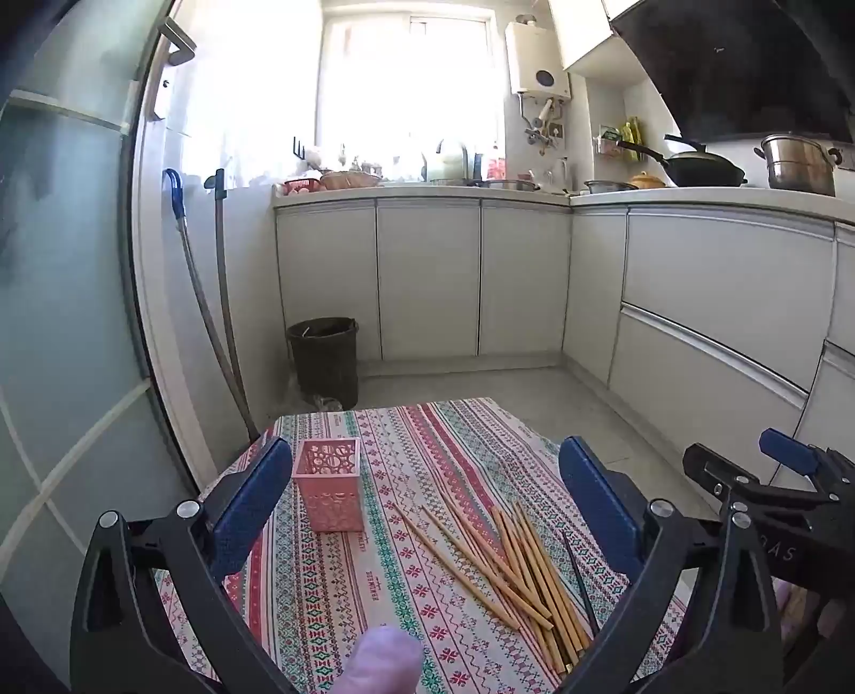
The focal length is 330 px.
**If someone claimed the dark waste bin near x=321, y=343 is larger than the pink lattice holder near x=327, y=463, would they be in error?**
no

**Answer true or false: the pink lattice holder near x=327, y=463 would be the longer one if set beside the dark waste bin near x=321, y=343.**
false

